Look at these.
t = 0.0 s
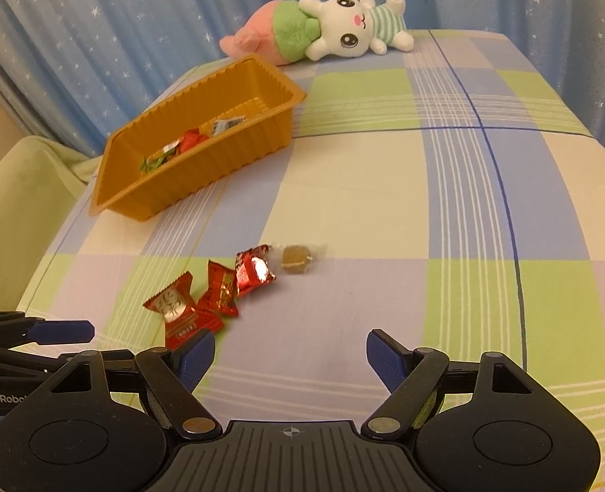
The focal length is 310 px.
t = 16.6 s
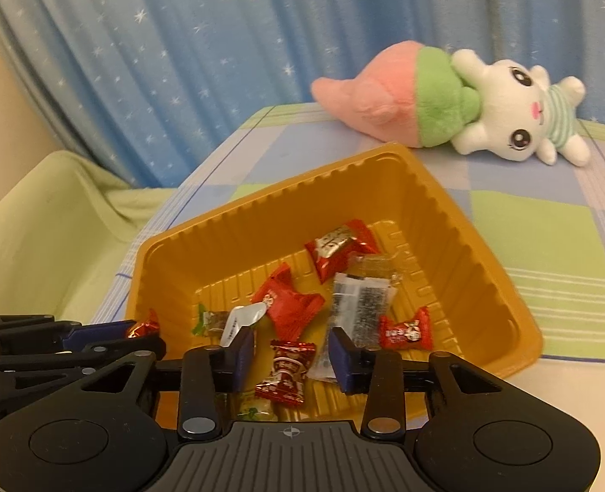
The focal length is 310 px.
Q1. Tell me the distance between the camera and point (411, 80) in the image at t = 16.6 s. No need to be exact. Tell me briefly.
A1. About 295 mm from the camera.

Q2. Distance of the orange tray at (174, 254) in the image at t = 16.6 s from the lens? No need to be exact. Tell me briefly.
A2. 294 mm from the camera.

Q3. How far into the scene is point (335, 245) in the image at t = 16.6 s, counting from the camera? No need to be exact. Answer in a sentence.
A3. Point (335, 245) in the image at t = 16.6 s sits about 259 mm away.

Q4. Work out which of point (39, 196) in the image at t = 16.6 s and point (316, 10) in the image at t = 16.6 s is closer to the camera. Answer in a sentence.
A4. Point (316, 10) in the image at t = 16.6 s sits closer.

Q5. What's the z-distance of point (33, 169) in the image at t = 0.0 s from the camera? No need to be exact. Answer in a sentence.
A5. The depth is 936 mm.

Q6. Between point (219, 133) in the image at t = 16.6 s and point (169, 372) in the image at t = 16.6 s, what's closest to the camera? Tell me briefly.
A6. Closer: point (169, 372) in the image at t = 16.6 s

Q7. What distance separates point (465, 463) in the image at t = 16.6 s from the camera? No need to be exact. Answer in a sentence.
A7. It's about 42 mm away.

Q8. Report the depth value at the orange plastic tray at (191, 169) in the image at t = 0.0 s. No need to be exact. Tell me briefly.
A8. Somewhere near 324 mm.

